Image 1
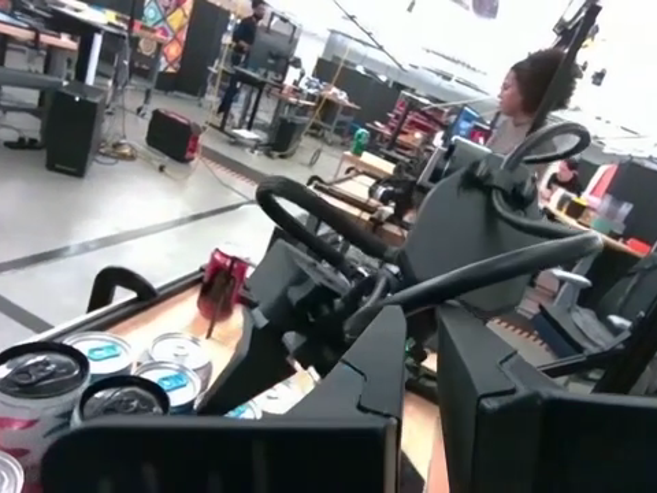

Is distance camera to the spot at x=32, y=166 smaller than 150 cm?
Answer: No
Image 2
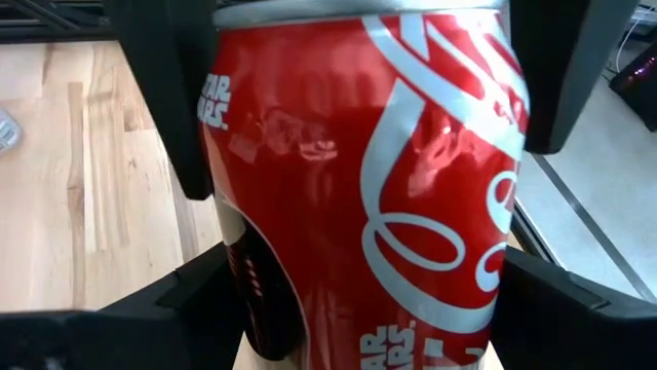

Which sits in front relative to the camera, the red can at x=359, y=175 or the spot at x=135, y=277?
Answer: The red can at x=359, y=175 is nearer.
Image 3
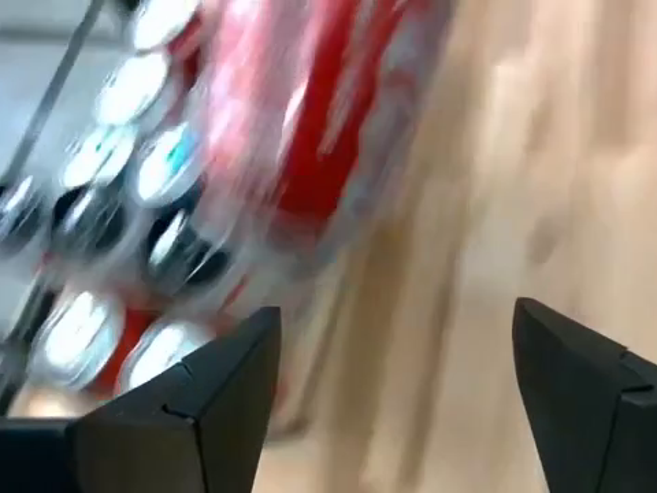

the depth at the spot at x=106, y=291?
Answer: About 27 cm.
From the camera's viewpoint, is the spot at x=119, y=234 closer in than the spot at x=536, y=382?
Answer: No
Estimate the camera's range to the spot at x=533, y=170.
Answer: The camera is 41 cm from the spot at x=533, y=170.
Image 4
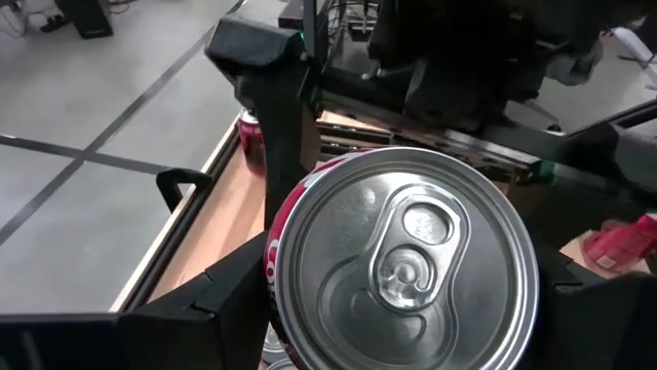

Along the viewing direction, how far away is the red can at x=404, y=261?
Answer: Looks like 7 cm.
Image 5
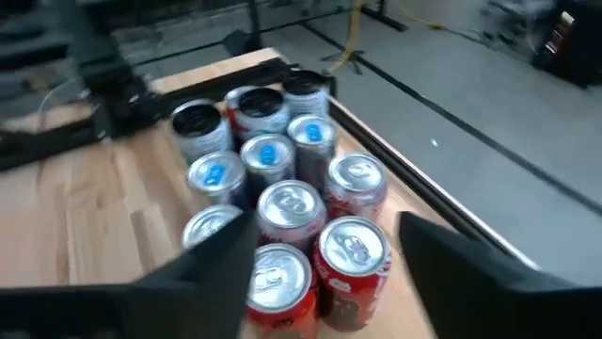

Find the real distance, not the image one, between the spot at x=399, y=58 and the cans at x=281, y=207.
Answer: That's roughly 270 cm.
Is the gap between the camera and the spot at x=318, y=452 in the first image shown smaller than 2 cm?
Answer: No
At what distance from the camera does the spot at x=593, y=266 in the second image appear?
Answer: I'd estimate 151 cm.
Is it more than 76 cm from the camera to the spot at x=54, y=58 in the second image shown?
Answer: No
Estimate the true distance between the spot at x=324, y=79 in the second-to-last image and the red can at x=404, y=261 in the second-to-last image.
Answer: That's roughly 9 cm.
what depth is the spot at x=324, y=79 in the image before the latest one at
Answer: Around 14 cm.
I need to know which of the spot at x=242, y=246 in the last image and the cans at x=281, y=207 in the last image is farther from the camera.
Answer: The cans at x=281, y=207 in the last image is further.
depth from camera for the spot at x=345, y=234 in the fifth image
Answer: Its depth is about 25 cm.
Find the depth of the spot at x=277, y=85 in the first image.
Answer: 523 cm.
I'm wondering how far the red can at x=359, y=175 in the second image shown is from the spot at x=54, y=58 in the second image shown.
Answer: Roughly 58 cm.
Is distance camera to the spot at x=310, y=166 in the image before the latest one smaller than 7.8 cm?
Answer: No
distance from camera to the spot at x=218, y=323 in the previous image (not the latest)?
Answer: 6 cm, roughly.
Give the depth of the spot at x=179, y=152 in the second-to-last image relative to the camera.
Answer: About 189 cm from the camera.
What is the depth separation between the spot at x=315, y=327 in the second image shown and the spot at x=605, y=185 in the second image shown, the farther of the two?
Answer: Roughly 176 cm farther from the camera.
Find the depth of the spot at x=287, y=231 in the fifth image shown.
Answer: The depth is 26 cm.
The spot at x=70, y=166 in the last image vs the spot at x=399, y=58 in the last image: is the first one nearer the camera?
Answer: Yes
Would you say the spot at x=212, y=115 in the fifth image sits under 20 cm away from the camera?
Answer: No
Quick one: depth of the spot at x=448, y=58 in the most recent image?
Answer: It's roughly 262 cm from the lens.
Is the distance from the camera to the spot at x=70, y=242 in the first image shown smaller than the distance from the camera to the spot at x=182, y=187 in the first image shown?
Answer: Yes
